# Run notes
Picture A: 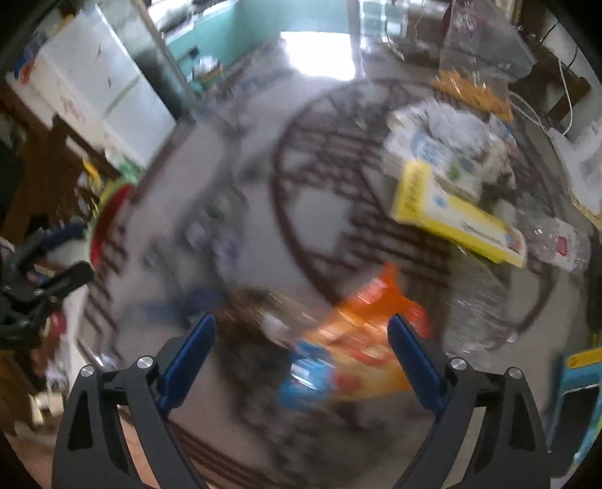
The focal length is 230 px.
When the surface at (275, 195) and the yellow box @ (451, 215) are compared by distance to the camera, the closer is the yellow box @ (451, 215).
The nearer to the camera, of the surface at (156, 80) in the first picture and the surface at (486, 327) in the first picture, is the surface at (486, 327) in the first picture.
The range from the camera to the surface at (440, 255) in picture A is 215 mm.
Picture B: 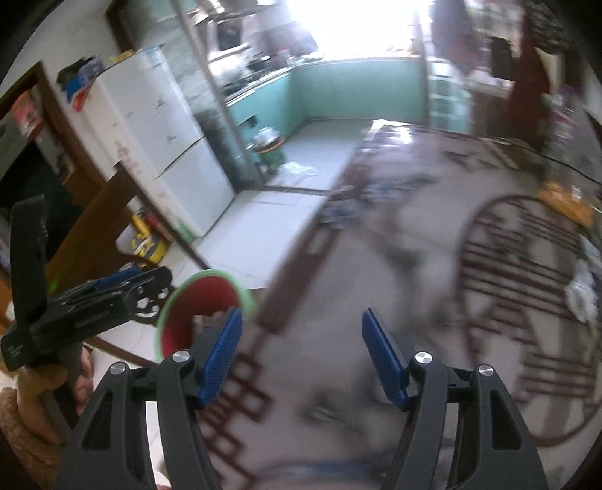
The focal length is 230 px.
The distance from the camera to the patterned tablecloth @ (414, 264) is 278 mm.
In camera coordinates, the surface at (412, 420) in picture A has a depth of 166 mm.
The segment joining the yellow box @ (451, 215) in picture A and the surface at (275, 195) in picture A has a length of 191 mm.
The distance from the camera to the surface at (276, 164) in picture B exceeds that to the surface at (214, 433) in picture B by 1658 mm.
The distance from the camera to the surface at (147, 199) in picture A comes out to 299 mm.
